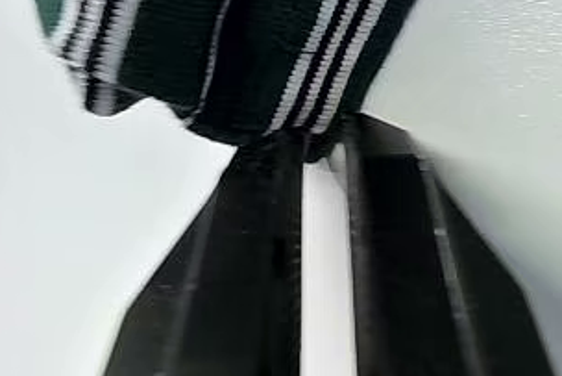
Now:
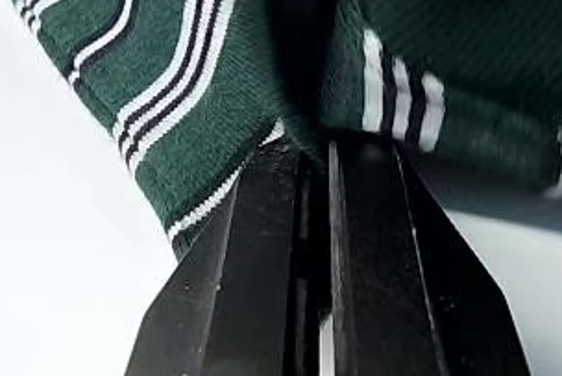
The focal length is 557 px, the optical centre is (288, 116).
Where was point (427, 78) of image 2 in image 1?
moved
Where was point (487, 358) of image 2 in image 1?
on the gripper
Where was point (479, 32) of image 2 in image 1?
moved
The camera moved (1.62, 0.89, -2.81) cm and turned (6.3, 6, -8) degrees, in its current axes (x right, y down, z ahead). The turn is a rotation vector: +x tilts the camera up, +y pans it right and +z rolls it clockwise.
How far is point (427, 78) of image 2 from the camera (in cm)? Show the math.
In image 1: it moved, so can't triangulate
Depth: about 7.5 cm
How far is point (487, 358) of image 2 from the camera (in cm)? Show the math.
In image 1: it moves with the camera, so can't triangulate
Depth: about 5.5 cm
